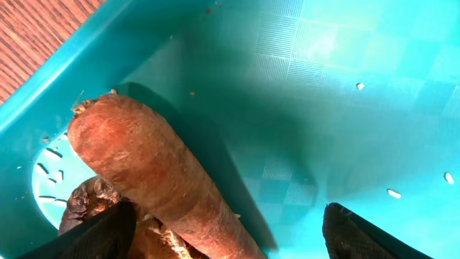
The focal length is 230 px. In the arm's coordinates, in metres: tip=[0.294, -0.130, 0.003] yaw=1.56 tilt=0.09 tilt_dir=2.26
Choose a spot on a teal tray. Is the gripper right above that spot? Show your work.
Teal tray: at (302, 89)
Spot straight below the gripper: (228, 212)
Offset right in the picture ≈ 0.027 m
Offset up in the picture ≈ 0.048 m
Picture right, in the arm's axes = (cos(yaw), sin(yaw)) = (cos(1.56), sin(1.56)) = (0.011, 1.000)
Picture up, in the arm's axes = (-sin(yaw), cos(yaw)) = (-1.000, 0.011)
Move = offset right × picture right + offset up × picture up = 0.027 × (0.011, 1.000) + 0.048 × (-1.000, 0.011) = (-0.048, 0.028) m
Goal = tip + move = (0.294, -0.130) + (-0.048, 0.028) = (0.246, -0.102) m
Distance to move = √((-0.048)² + 0.028²) = 0.056 m
Lined up (within 0.02 m)? 0.056 ≥ 0.02, so no
